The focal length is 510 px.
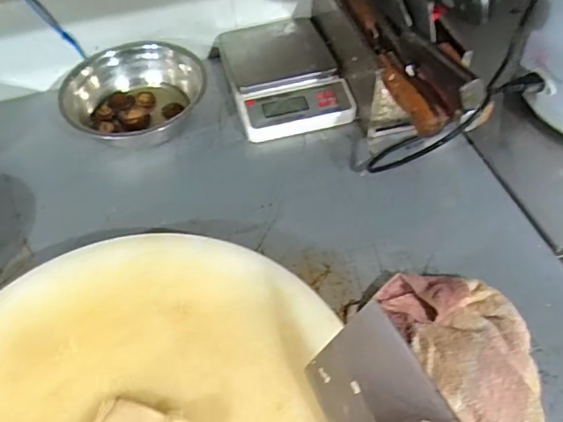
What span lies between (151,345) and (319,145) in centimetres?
34.5

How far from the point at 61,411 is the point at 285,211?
33.2cm

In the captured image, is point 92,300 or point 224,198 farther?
point 224,198

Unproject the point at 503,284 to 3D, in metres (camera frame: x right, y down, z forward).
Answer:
(0.230, 0.076, 0.546)

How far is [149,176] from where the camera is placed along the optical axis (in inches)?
26.01

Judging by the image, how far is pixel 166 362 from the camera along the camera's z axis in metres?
0.46

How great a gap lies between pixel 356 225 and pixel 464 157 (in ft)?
0.55

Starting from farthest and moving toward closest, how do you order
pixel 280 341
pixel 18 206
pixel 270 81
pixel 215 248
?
1. pixel 270 81
2. pixel 18 206
3. pixel 215 248
4. pixel 280 341

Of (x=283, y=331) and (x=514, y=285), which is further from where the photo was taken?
(x=514, y=285)

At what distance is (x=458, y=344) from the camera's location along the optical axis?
0.47m

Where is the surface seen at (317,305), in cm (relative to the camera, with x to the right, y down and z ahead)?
(3.4, 9.0, 48.5)

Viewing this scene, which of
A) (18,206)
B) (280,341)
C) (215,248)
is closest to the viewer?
(280,341)

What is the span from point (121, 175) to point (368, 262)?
0.34 meters

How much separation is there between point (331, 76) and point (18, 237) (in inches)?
18.49

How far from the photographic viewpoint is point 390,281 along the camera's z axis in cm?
54.4

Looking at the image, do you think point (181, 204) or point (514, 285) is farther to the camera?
point (181, 204)

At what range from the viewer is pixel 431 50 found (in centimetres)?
56.8

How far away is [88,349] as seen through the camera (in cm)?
45.7

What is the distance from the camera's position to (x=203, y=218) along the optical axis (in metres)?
0.62

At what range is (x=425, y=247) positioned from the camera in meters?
0.58

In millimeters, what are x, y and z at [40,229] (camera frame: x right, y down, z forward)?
(-298, 23, 606)

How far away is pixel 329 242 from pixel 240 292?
0.15 metres

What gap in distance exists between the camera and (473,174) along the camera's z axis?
629 millimetres
